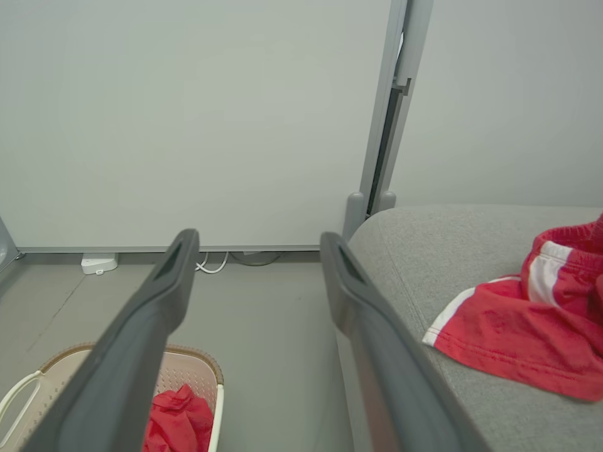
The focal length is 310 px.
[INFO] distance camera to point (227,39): 56.5 cm
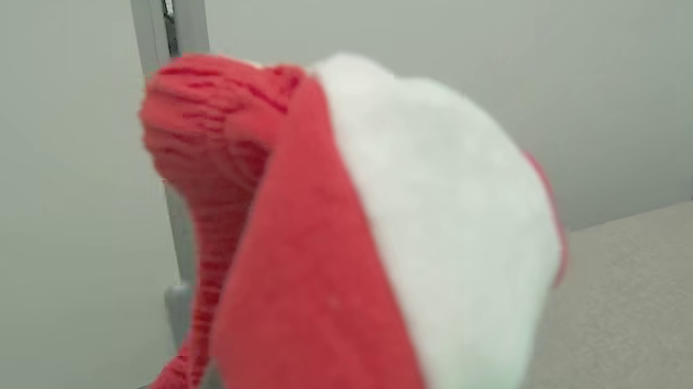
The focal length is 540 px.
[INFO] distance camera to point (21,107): 53.7 cm
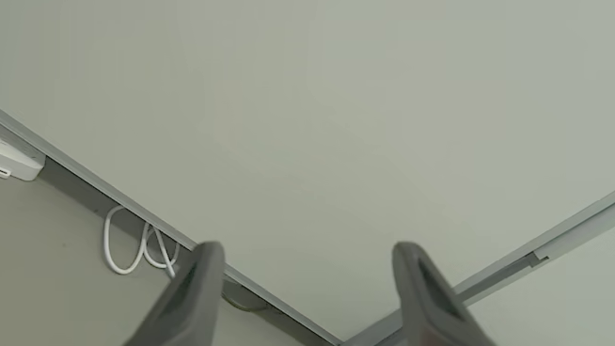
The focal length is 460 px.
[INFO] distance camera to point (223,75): 63.9 cm
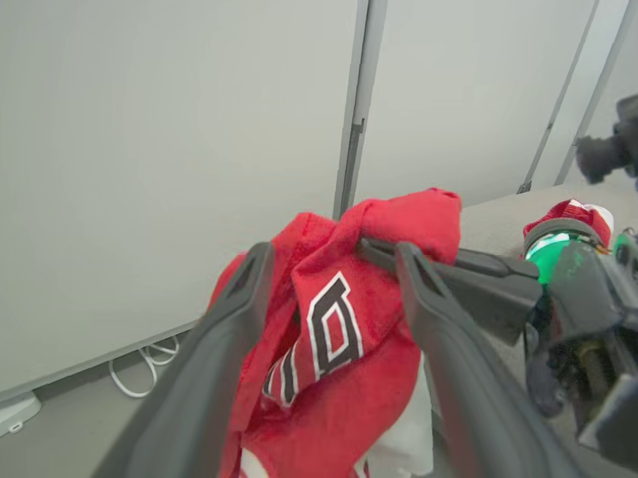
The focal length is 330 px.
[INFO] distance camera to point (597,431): 8.7 cm
